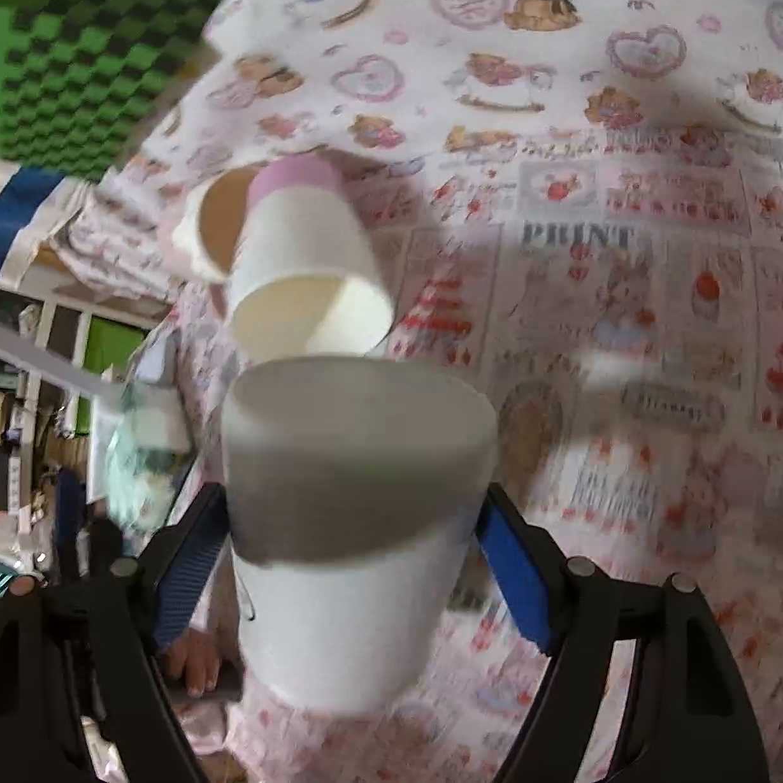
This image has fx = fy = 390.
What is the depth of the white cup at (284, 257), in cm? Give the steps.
True span ≈ 6.3 cm
Edges: (233, 261), (372, 251)
Apparent span = √((372 - 233)² + (261 - 251)²) = 139 px
Distance = focal length × true span / apparent span = 390 × 6.3 / 139 = 17.7 cm
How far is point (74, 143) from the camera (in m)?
0.165
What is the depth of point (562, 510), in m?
0.130
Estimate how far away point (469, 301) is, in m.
0.173
